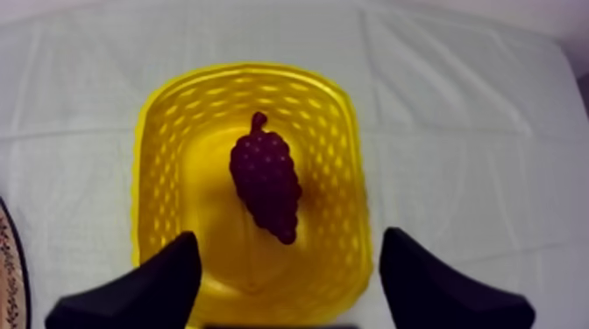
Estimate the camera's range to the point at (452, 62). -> 0.431 m
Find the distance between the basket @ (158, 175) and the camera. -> 0.262 m
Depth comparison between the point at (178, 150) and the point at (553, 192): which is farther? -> the point at (553, 192)
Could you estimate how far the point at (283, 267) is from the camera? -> 0.325 m
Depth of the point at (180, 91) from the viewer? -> 0.260 m
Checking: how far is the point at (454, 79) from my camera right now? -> 0.424 m
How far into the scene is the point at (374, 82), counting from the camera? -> 0.402 m
